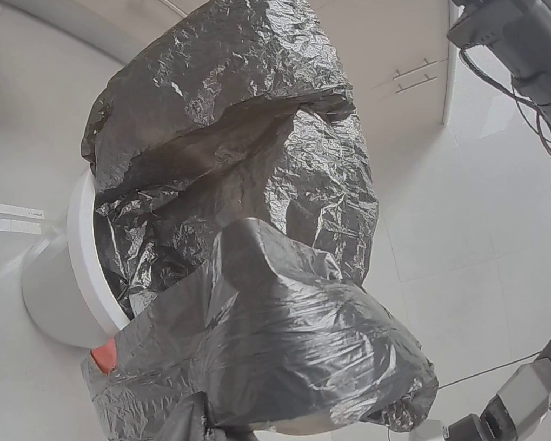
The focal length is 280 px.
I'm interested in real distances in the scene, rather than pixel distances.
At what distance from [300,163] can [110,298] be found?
14.3cm

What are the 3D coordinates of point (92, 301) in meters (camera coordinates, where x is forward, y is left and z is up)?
(0.151, 0.117, -0.052)

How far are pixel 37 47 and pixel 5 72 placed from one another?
110mm

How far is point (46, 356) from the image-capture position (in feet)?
0.840

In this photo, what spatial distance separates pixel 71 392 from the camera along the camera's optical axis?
0.266 metres

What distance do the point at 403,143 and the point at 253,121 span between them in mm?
1224

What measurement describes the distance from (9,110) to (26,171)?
0.386ft

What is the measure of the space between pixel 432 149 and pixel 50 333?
1363 mm

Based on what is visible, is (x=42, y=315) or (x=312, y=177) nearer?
(x=312, y=177)

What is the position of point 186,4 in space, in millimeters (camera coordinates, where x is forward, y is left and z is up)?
(473, 150, 439)

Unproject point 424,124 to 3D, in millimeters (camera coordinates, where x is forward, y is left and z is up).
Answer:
(1121, -626, 396)

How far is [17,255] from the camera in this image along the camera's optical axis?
0.266 metres

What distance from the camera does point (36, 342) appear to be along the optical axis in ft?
0.823

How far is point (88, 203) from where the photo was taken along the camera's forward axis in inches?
6.18

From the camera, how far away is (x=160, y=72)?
5.31 inches

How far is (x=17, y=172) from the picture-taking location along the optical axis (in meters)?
0.299

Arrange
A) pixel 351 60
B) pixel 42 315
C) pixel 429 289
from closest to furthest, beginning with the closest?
1. pixel 42 315
2. pixel 351 60
3. pixel 429 289

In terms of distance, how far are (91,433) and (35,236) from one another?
0.302m

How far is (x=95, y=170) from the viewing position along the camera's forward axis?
160 millimetres

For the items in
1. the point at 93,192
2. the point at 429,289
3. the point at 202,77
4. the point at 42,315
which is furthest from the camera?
the point at 429,289

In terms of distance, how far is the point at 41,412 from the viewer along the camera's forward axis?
218 millimetres

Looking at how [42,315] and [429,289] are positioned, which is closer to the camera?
[42,315]

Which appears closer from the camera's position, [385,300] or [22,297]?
[22,297]
